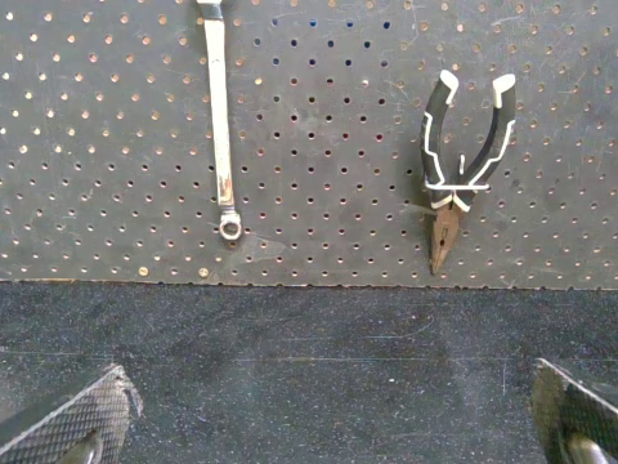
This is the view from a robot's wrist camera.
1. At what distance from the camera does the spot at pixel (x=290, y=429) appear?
approximately 25.7 cm
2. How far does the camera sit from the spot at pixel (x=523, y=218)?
approximately 35.0 cm
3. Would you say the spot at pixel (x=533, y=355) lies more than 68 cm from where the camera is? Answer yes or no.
no
